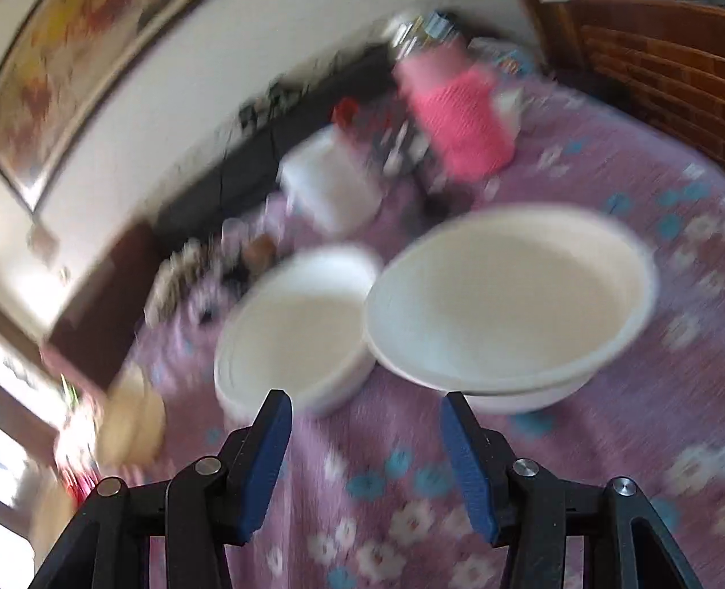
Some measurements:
The distance from the camera to pixel (x=589, y=445) comes out to 13.3 cm.
Pixel (x=301, y=237) has a depth from the camera of 47.4 cm.
Pixel (x=64, y=365) and pixel (x=656, y=191) are 172.6 cm apart.
Of the two, pixel (x=64, y=365) and pixel (x=656, y=191), the farther is pixel (x=64, y=365).
A straight line from pixel (x=379, y=22) to pixel (x=473, y=199) would be 144.7 cm long.
The estimated depth of pixel (x=471, y=261) from the camera is 20.2 cm.
